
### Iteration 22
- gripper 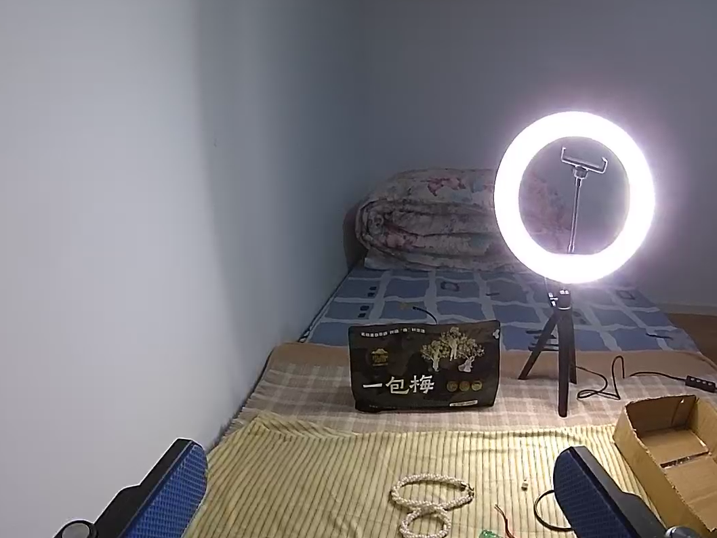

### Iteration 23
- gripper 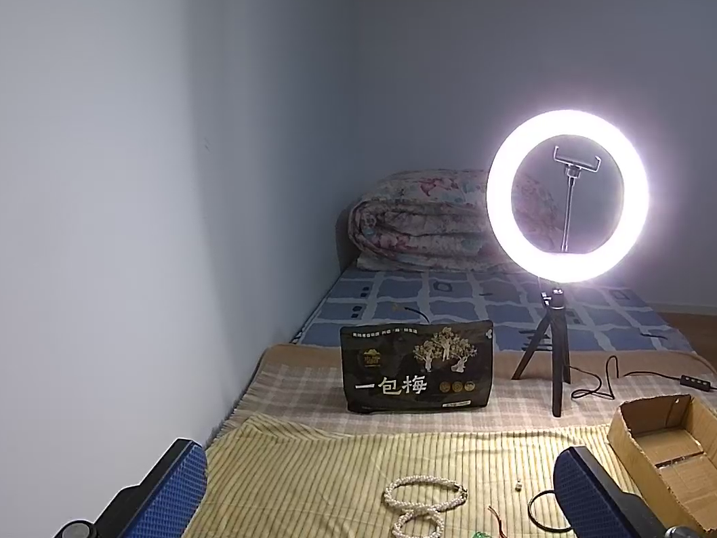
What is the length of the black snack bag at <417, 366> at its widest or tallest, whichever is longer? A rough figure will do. 24 centimeters
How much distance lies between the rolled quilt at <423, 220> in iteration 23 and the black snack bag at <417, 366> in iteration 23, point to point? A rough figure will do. 82 centimeters
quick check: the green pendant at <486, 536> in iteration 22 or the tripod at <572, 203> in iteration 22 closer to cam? The green pendant
